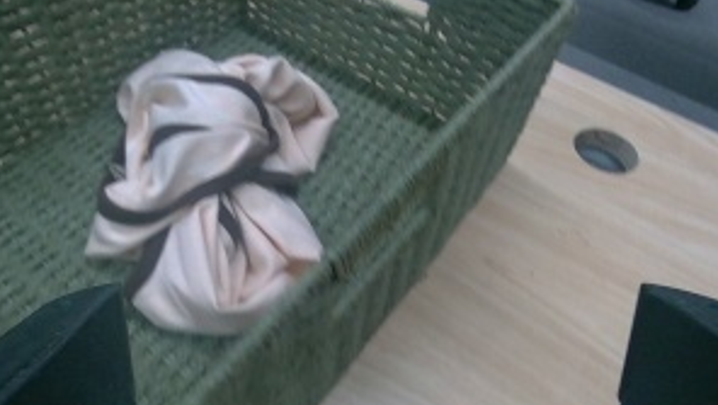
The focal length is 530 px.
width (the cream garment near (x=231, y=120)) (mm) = 116
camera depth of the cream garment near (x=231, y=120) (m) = 0.29
